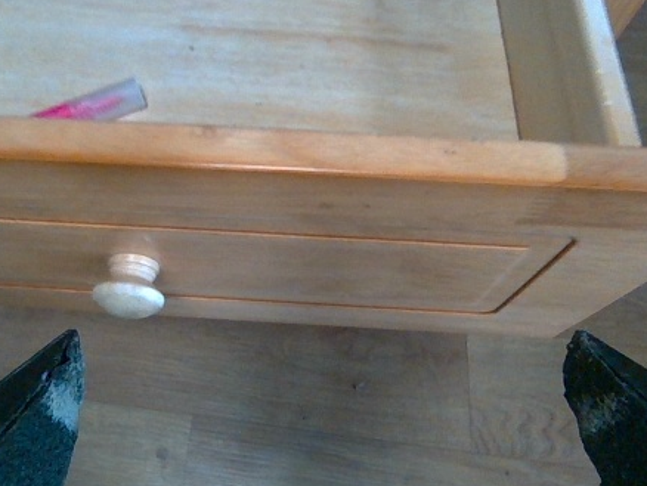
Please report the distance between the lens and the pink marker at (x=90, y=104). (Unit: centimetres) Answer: 26.8cm
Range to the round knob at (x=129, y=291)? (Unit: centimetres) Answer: 19.5cm
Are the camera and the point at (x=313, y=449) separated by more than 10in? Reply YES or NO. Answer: YES
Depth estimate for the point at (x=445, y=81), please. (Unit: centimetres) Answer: 30.4cm
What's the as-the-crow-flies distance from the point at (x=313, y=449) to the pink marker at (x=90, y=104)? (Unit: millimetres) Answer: 358mm
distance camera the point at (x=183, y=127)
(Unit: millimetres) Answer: 151mm
